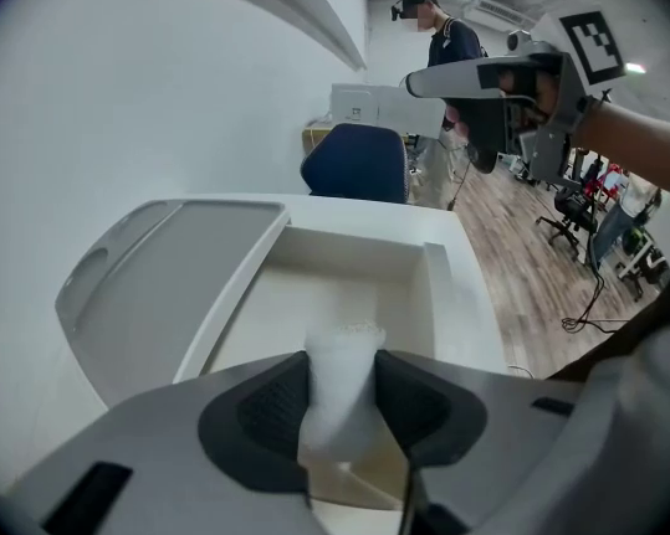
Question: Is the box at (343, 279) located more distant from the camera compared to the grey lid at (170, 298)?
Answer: Yes

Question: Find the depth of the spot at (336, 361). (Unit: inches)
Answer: Approximately 3.5 in

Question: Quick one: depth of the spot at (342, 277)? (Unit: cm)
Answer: Approximately 19.0 cm

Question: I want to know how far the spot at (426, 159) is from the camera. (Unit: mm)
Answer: Approximately 1359 mm

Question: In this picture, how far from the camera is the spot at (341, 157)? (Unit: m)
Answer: Approximately 0.642 m

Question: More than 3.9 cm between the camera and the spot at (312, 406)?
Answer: Yes

